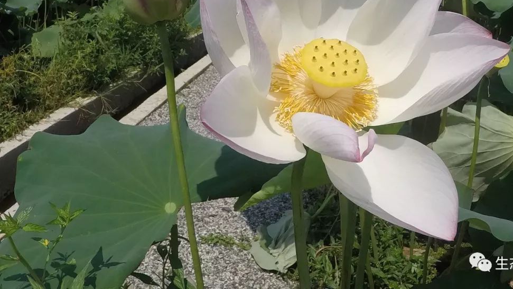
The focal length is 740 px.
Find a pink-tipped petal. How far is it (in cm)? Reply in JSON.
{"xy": [438, 76], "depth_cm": 41.8}
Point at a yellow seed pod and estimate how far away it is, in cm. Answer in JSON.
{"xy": [334, 63], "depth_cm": 42.7}
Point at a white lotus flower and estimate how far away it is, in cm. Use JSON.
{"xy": [339, 69], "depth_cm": 42.5}
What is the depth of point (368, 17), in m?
0.446
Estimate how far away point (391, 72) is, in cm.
44.9
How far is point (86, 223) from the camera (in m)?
0.504
